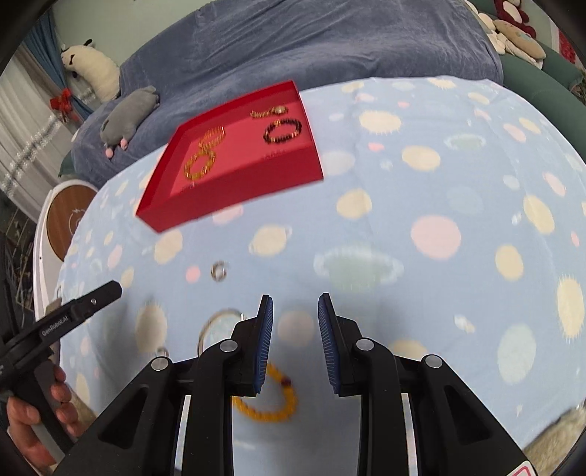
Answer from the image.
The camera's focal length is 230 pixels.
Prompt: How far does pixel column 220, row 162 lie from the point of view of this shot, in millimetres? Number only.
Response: 329

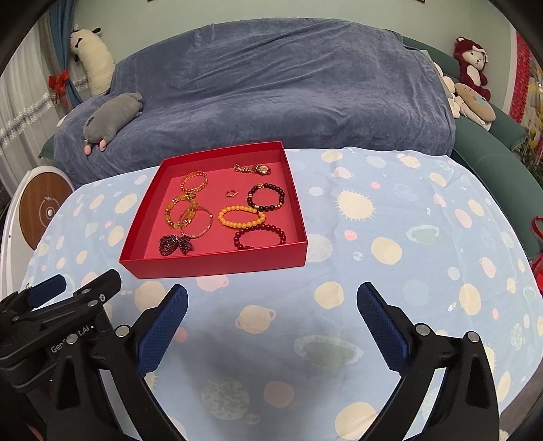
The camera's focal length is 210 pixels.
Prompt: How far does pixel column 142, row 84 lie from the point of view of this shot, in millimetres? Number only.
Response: 958

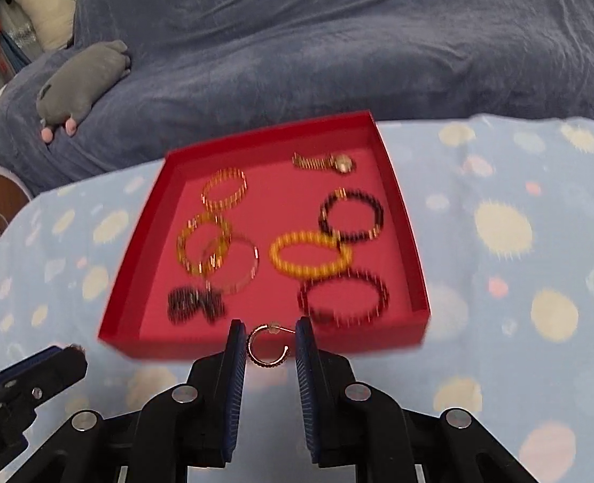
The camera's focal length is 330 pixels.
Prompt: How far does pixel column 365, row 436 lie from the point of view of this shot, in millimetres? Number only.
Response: 63

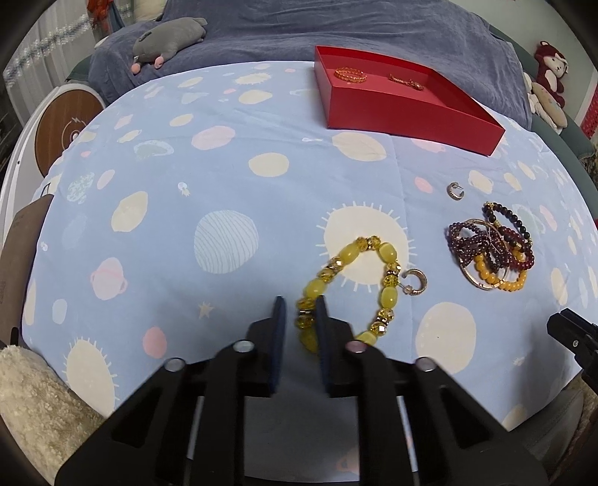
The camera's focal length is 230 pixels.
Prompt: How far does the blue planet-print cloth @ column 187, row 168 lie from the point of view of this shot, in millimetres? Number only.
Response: 184

